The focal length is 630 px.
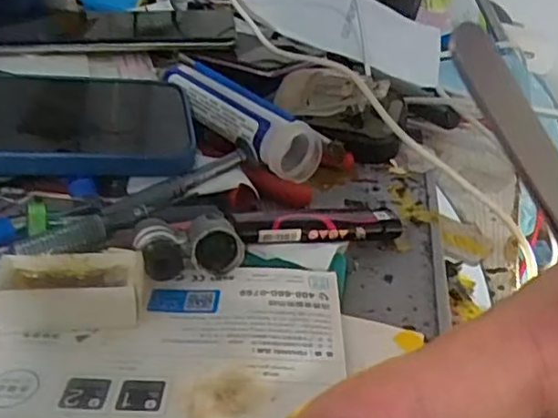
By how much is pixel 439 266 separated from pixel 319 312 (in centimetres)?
8.0

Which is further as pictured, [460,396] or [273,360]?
[273,360]

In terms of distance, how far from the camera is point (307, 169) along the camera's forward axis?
339mm

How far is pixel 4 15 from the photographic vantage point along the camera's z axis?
1.512 feet

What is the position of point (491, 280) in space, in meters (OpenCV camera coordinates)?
(0.095, 0.032, 0.280)

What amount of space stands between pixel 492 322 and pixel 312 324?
0.378ft

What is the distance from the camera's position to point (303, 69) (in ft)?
1.26

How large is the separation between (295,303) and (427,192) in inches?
5.41

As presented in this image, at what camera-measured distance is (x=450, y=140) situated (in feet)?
1.38

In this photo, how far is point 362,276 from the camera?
267 mm

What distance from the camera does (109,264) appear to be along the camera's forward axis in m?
0.22

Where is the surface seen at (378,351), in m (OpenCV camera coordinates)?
(0.034, 0.049, 0.216)

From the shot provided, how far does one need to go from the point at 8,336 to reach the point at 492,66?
0.42m

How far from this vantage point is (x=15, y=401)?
0.18 metres

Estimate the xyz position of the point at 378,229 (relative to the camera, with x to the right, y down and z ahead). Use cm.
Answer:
(4.5, 0.9, 28.4)

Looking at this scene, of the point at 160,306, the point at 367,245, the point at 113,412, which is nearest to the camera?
the point at 113,412

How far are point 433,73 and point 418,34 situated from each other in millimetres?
52

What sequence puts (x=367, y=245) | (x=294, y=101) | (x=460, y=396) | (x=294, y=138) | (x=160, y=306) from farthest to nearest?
(x=294, y=101)
(x=294, y=138)
(x=367, y=245)
(x=160, y=306)
(x=460, y=396)

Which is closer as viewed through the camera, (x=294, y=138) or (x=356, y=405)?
(x=356, y=405)

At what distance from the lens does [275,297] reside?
23.0 cm

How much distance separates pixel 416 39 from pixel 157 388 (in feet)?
1.33

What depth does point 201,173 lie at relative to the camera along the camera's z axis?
301 millimetres

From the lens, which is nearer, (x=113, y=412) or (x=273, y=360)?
(x=113, y=412)
